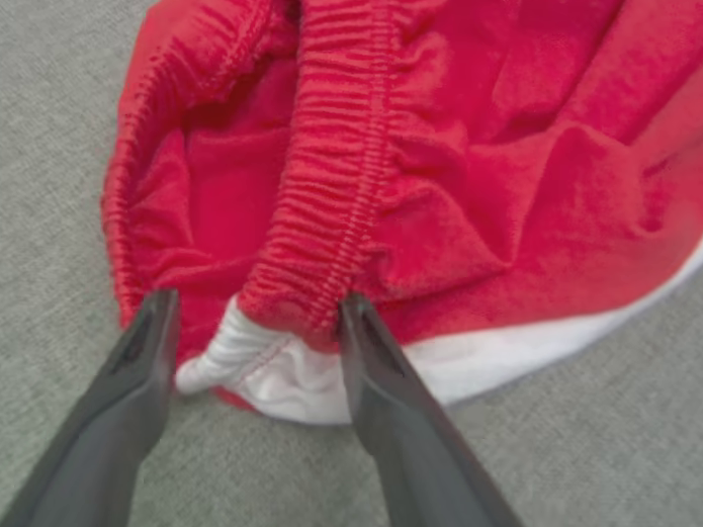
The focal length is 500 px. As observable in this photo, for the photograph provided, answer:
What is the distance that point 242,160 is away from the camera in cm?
12.8

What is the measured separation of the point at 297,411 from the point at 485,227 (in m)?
0.06

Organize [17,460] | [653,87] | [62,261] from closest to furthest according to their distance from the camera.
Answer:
[17,460], [62,261], [653,87]

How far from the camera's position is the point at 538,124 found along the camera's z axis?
136 mm

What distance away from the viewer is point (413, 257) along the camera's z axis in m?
0.10

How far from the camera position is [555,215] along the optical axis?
0.12m

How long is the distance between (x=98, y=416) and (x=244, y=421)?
40mm

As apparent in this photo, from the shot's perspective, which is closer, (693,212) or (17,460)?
(17,460)

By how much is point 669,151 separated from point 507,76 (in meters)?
0.04

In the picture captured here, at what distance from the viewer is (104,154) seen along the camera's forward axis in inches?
5.16

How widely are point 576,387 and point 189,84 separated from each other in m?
0.12

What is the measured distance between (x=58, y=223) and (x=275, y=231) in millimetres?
66

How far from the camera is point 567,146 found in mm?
115

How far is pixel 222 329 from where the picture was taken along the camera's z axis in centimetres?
9.8

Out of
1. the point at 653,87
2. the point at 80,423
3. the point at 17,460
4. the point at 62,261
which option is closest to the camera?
the point at 80,423

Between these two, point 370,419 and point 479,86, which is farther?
point 479,86

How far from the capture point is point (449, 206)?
104 mm

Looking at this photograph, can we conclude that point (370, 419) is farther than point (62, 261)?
No

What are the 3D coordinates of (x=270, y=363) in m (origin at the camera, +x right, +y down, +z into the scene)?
(-0.017, 0.021, 0.105)

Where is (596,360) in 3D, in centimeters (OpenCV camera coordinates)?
(5.7, 2.3, 12.5)

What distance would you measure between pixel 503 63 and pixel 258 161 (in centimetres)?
6.5

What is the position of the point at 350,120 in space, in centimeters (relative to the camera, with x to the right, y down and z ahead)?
(0.0, -2.8, 9.8)

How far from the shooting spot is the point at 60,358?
0.10 m
